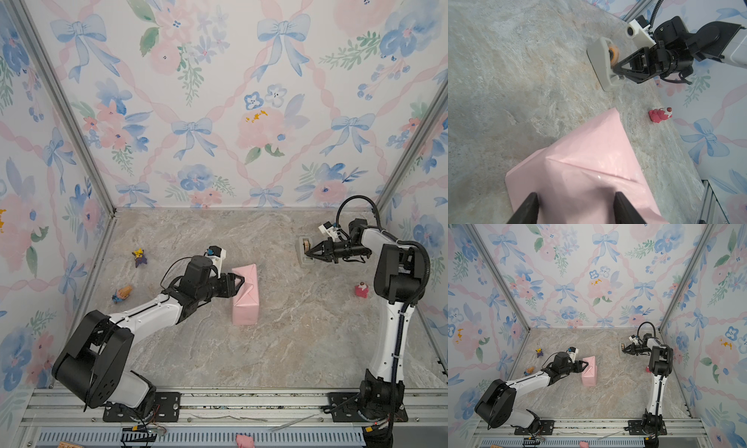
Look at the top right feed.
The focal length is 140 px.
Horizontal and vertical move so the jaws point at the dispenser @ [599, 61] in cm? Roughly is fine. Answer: right 6; up 4
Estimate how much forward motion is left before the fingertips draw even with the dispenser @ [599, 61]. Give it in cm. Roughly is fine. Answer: 31
